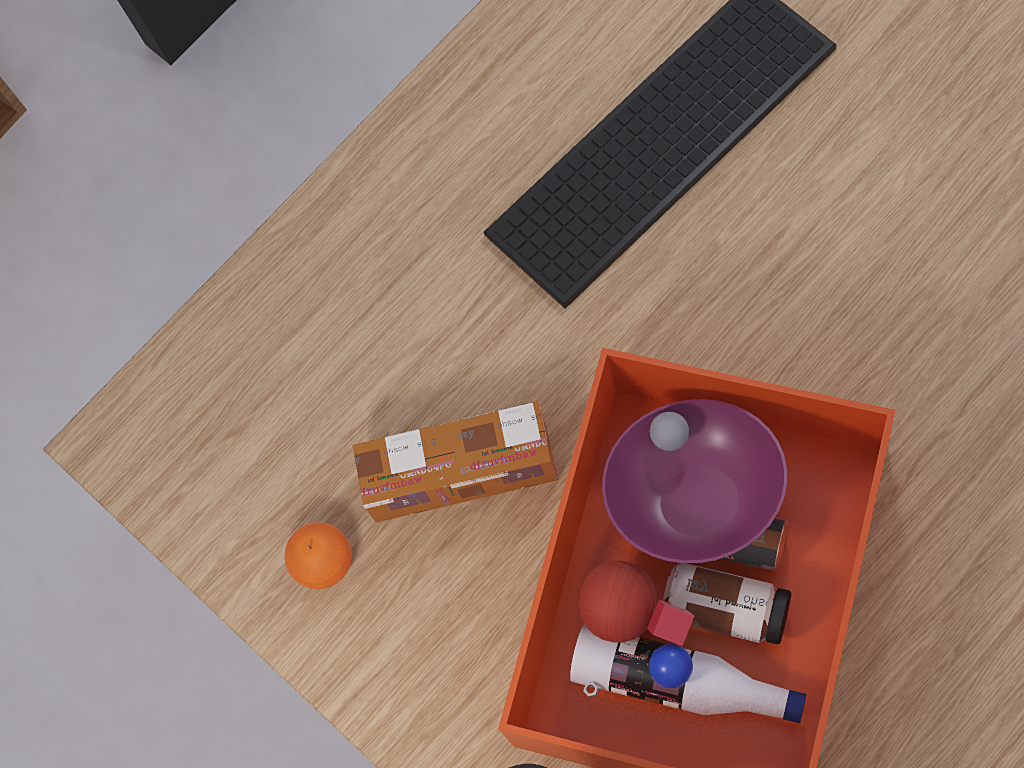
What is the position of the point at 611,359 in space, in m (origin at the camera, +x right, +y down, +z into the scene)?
(0.102, -0.025, 1.883)

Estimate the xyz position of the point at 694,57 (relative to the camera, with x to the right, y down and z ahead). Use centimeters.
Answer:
(20.7, -37.1, 208.7)

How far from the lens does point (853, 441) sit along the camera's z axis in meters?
1.922

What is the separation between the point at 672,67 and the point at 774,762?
0.784 meters

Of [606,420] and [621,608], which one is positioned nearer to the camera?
[621,608]

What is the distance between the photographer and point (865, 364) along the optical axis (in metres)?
1.959

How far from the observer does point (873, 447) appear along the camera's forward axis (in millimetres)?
1923

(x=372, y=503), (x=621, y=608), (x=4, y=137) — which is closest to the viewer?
(x=621, y=608)

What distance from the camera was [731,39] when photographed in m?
2.089

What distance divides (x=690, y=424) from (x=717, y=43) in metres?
0.476

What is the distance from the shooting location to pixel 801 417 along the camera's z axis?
1894mm

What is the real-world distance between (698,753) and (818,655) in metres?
0.157

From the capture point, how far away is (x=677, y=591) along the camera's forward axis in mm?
1841

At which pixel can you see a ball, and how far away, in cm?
(669, 431), 185.0 cm

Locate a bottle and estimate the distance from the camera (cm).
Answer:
(695,696), 181.0 cm

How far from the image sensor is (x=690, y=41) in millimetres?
2098

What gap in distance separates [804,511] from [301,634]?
544 mm

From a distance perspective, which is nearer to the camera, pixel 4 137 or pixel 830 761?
pixel 830 761

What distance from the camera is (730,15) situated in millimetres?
2099
